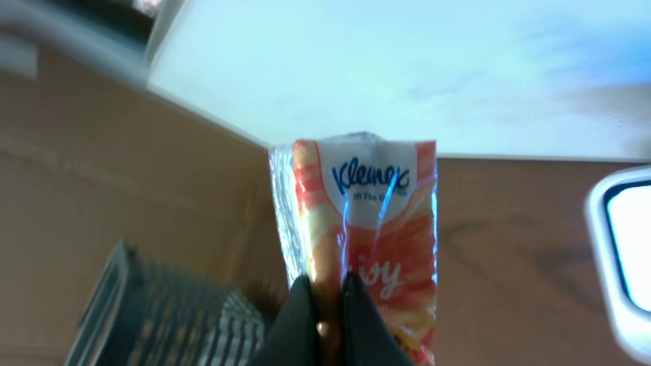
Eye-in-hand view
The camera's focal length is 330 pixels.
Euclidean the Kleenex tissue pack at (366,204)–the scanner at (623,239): 22.0 centimeters
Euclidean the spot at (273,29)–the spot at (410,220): 28.2 centimeters
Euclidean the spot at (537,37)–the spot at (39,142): 86.8 centimeters
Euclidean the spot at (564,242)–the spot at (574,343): 8.5 centimeters
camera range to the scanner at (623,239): 21.1 centimeters
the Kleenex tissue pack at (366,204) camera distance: 9.2 centimeters
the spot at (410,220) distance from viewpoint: 9.8 centimeters
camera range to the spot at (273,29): 31.9 centimeters
